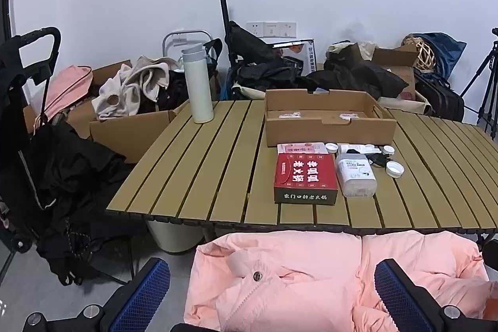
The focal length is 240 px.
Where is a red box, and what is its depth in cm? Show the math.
Pixel: (305, 178)
Edges: (275, 178), (336, 179)
Size in the image = √((336 − 275)² + (179 − 178)²) = 61 px
Actual size ≈ 10.5 cm
Depth = focal length × actual size ÷ size in the image = 240 × 10.5 ÷ 61 = 41.3 cm
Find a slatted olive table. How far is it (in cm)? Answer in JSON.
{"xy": [202, 175], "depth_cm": 48.3}
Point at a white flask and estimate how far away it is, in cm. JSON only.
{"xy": [199, 84], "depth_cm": 59.0}
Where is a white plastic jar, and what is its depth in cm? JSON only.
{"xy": [355, 175], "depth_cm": 40.8}
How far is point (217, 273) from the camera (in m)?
0.36
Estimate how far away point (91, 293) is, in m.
0.72
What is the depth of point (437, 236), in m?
0.32
